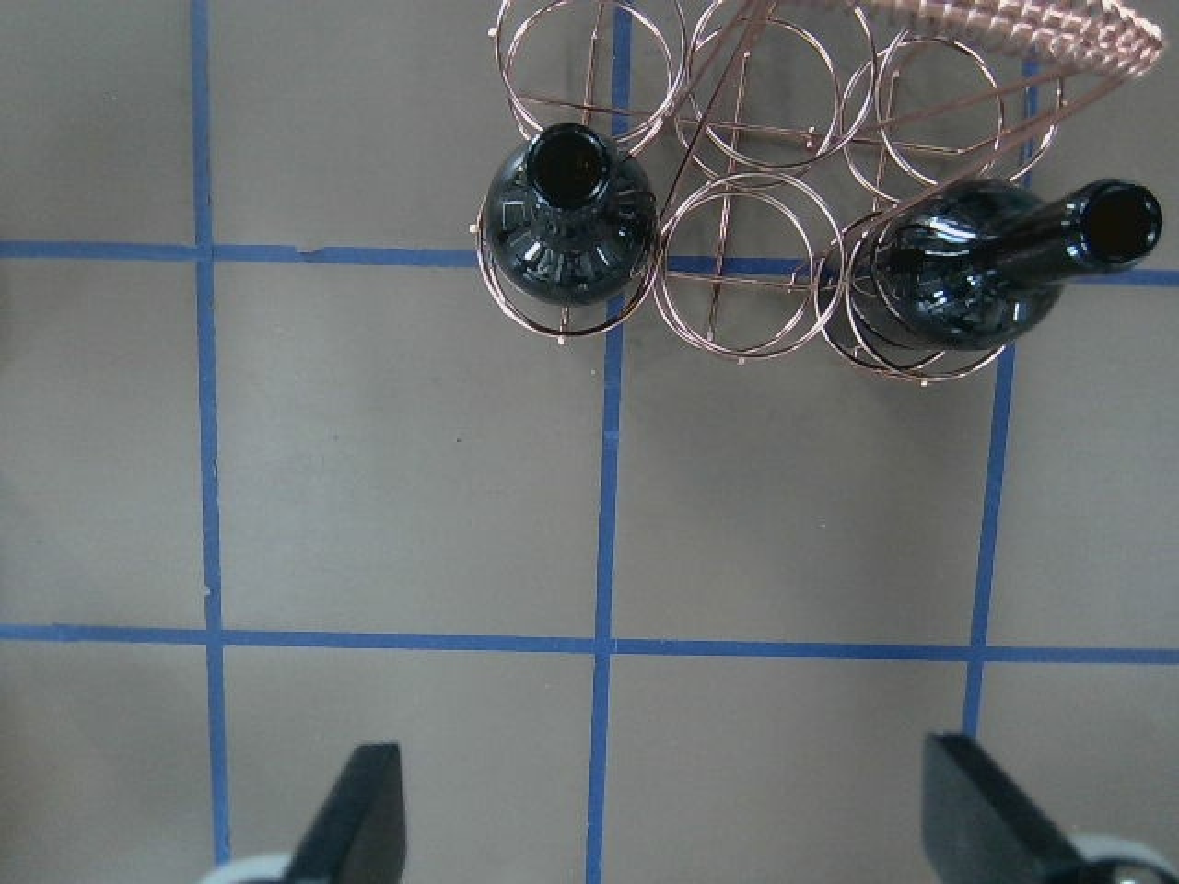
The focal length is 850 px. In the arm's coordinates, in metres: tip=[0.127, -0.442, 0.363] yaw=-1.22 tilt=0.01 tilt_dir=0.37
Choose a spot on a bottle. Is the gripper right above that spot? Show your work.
Bottle: at (571, 203)
Where the gripper would land: (615, 489)
Offset right in the picture ≈ -0.017 m
Offset up in the picture ≈ 0.122 m
Picture right, in the arm's axes = (cos(yaw), sin(yaw)) = (cos(-1.22), sin(-1.22)) = (0.344, -0.939)
Picture up, in the arm's axes = (-sin(yaw), cos(yaw)) = (0.939, 0.344)
Move = offset right × picture right + offset up × picture up = -0.017 × (0.344, -0.939) + 0.122 × (0.939, 0.344) = (0.109, 0.058) m
Goal = tip + move = (0.127, -0.442) + (0.109, 0.058) = (0.236, -0.384) m
Length of the move = √(0.109² + 0.058²) = 0.123 m
Lined up (within 0.02 m)? 0.123 ≥ 0.02, so no
